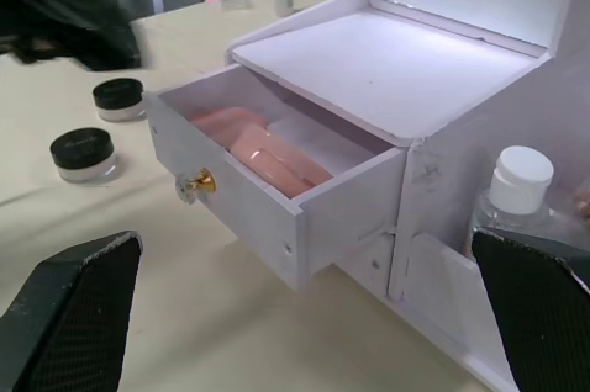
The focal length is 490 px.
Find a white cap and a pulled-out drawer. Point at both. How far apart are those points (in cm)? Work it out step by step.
White cap: at (523, 175), depth ~ 21.2 cm
Pulled-out drawer: at (301, 233), depth ~ 20.6 cm
Gap across the image ~ 10.1 cm
Depth gap = 21.2 - 20.6 = 0.6 cm
Distance = sqrt(gap across the image**2 + depth gap**2) = sqrt(10.1**2 + 0.6**2) = 10.1 cm
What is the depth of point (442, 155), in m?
0.236
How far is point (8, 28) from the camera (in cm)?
22.1
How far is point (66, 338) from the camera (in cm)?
6.5
